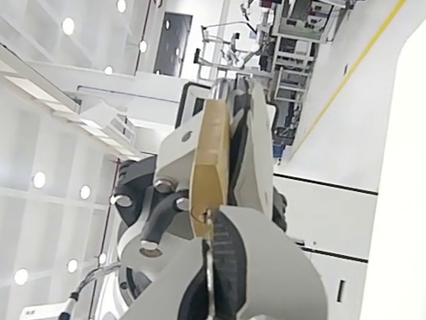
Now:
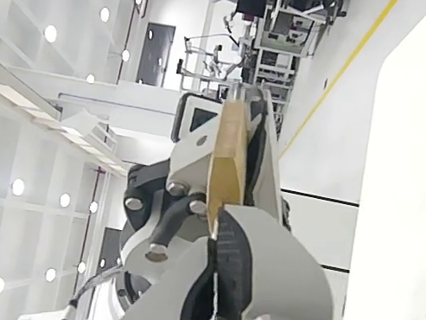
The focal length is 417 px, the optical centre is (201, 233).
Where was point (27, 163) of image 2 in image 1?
[47, 155]
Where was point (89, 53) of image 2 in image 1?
[107, 44]
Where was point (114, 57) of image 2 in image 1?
[131, 48]
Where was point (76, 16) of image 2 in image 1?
[93, 8]
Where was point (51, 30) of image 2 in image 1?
[69, 23]
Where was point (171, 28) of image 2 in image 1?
[188, 17]
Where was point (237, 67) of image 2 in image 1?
[254, 55]
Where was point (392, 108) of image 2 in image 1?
[411, 95]
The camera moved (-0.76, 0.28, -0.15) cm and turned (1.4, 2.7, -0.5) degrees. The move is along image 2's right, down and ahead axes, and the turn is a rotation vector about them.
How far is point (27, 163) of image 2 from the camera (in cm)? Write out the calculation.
In image 1: (47, 155)
Lens distortion: too large to triangulate
Depth: about 579.8 cm
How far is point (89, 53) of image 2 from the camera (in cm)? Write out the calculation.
In image 1: (107, 44)
Lens distortion: small
Without the rotation = (107, 44) rotated by (-1.4, -2.7, 0.5) degrees = (89, 53)
Parallax in x = 89 - 89 = 0 px, too small to triangulate
Depth: about 636.5 cm
